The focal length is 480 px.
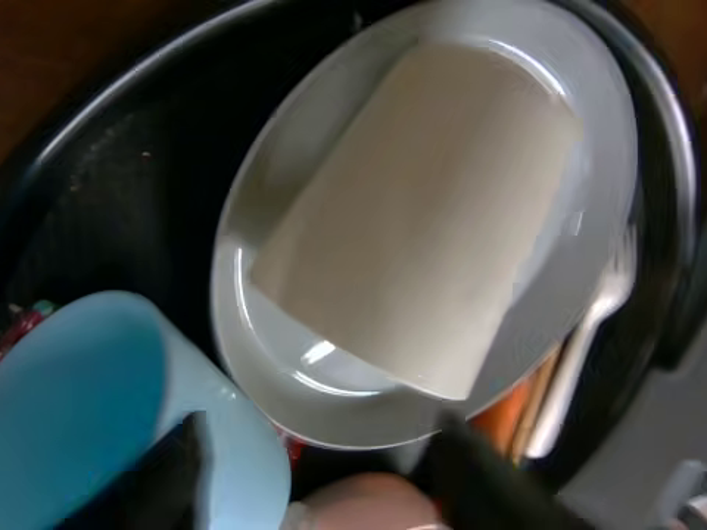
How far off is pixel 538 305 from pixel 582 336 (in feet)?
0.154

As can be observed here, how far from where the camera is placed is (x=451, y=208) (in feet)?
0.424

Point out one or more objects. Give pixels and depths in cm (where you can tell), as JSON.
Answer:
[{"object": "blue cup", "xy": [74, 412]}, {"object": "plate", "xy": [251, 221], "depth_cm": 16.0}]

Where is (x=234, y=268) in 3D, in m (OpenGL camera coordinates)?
(-0.042, -0.001, -0.166)

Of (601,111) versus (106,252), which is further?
(601,111)

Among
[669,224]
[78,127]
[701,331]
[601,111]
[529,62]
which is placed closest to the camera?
[78,127]

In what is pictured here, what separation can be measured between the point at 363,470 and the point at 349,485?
0.044ft

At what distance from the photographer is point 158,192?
0.149 m

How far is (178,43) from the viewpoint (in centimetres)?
11.9

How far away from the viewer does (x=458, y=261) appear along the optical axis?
0.129 meters

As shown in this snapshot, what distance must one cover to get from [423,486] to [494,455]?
22.8cm

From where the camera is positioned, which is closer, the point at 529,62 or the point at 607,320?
the point at 529,62

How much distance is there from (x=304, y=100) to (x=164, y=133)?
0.144 ft

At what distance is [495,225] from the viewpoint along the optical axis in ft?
0.432

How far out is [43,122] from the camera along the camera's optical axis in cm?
11.6

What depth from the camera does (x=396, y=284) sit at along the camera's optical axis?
0.127m

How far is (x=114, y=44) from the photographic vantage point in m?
0.129

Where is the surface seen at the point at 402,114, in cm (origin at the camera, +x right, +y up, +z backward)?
(1.4, 4.3, -13.6)
